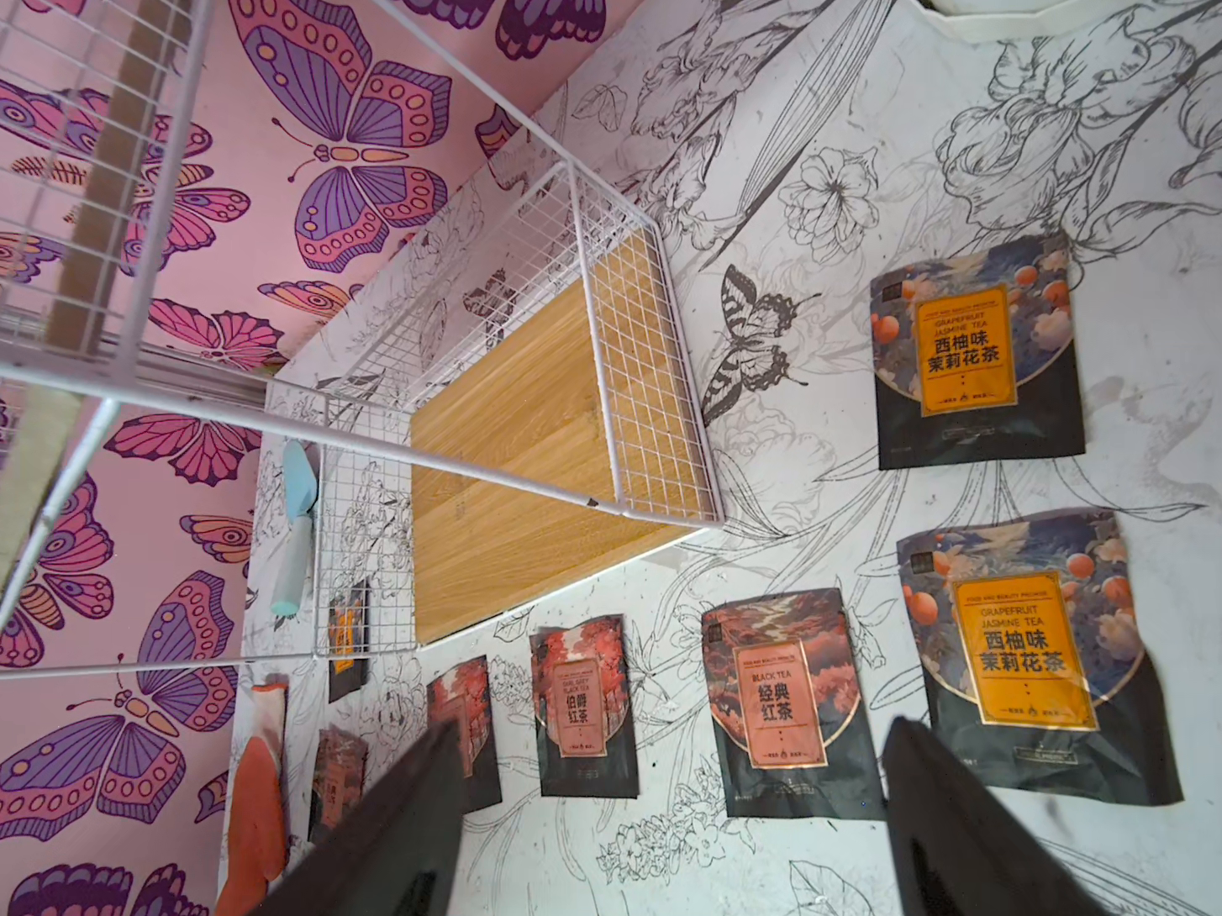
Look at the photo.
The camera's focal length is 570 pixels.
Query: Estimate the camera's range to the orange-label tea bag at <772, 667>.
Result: Approximately 27.0 centimeters.
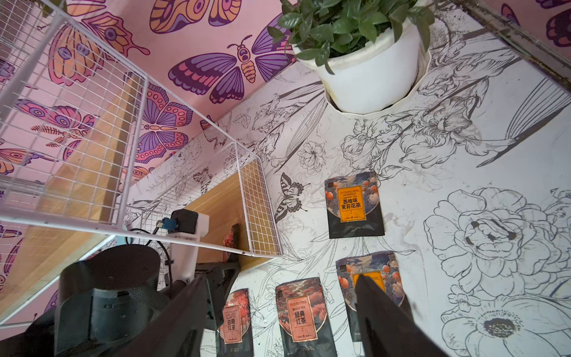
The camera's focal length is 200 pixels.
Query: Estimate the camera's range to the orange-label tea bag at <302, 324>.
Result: Approximately 28.9 centimeters.
